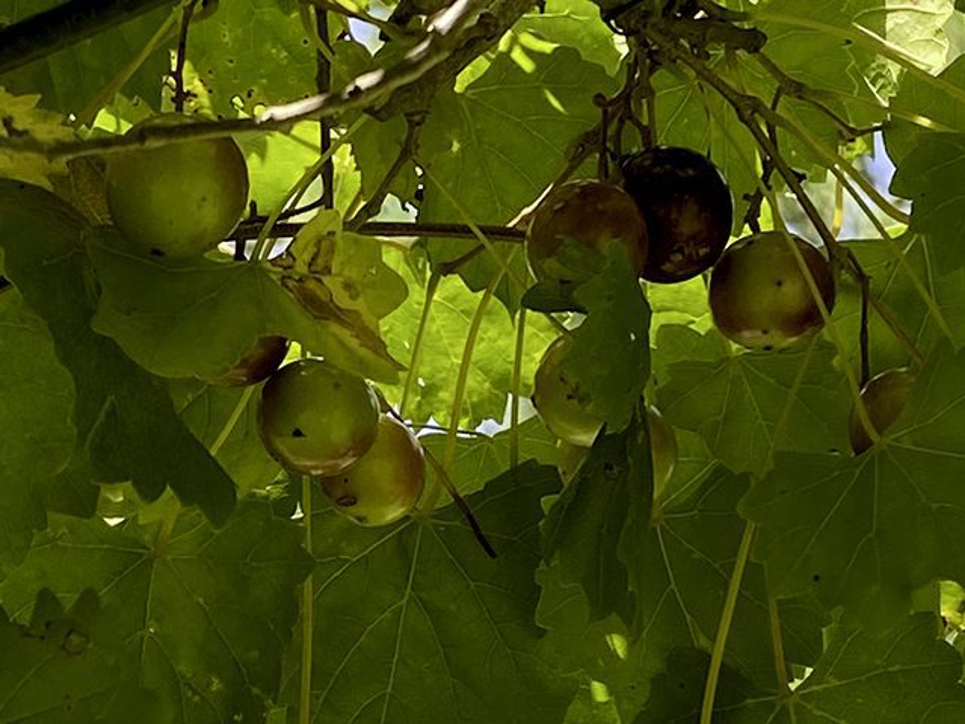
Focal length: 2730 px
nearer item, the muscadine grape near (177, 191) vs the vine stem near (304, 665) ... muscadine grape
